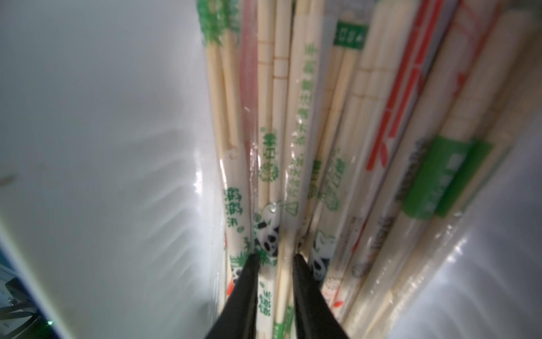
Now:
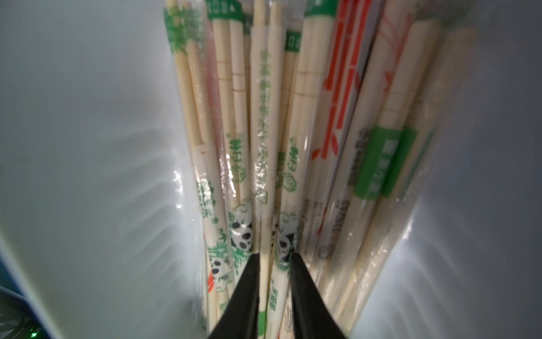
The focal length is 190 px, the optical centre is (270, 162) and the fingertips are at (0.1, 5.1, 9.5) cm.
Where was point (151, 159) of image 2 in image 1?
[171, 161]
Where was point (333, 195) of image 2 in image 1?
[375, 210]
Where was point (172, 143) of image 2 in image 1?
[195, 144]
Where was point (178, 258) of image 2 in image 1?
[194, 262]
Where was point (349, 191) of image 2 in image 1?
[395, 207]
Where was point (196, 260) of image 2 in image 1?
[214, 266]
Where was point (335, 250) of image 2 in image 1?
[372, 270]
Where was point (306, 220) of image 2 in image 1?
[341, 235]
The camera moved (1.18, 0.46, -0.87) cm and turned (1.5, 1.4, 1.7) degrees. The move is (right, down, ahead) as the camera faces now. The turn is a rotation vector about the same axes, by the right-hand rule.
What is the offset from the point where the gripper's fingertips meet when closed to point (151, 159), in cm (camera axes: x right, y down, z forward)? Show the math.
In image 1: (171, 161)
Lens distortion: small
Corrected for the turn = (171, 161) rotated by (-1.5, -1.4, -1.7) degrees = (165, 169)
Shift in x = 165 − 151 = 14 px
Pixels from centre = 165 − 270 = -105 px
Depth = (focal length × move right − pixels from centre × move ahead) ÷ shift = (190 × 1.18 − (-105) × (-0.87)) ÷ 14 = (224.2 − 91.35) ÷ 14 = 132.85 ÷ 14 = 9.5 cm
Right of the camera = (x − centre x) × depth ÷ focal length = (151 − 270) × 9.5 ÷ 190 = -6.0 cm
Down from the camera = (y − centre y) × depth ÷ focal length = (159 − 162) × 9.5 ÷ 190 = -0.1 cm
From the fingertips = (right, down, depth) − fingertips = (-6.0, -0.1, 9.5) − (0.1, 5.1, 9.5) = (-6.1, -5.2, 0.0) cm
Would closing now pinch that exact spot? no
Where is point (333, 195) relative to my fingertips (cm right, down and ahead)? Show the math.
In image 1: (375, 210)
Lens distortion: small
Corrected for the turn = (375, 210) rotated by (-1.5, -1.4, -1.7) degrees = (371, 212)
Shift in x = 371 − 333 = 38 px
Pixels from centre = 371 − 270 = 101 px
Depth = (focal length × move right − pixels from centre × move ahead) ÷ shift = (190 × 1.18 − 101 × (-0.87)) ÷ 38 = (224.2 − (-87.87)) ÷ 38 = 312.07 ÷ 38 = 8.2 cm
Right of the camera = (x − centre x) × depth ÷ focal length = (333 − 270) × 8.2 ÷ 190 = 2.7 cm
Down from the camera = (y − centre y) × depth ÷ focal length = (195 − 162) × 8.2 ÷ 190 = 1.4 cm
From the fingertips = (right, down, depth) − fingertips = (2.7, 1.4, 8.2) − (0.1, 5.1, 9.5) = (2.6, -3.7, -1.3) cm
Would closing now pinch that exact spot? no
